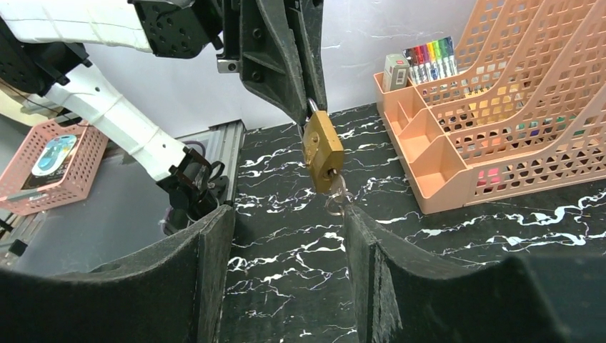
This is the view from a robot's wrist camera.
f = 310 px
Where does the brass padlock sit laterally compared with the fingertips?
Close to 1.8 centimeters to the right.
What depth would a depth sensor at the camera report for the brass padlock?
Close to 16.2 centimeters.
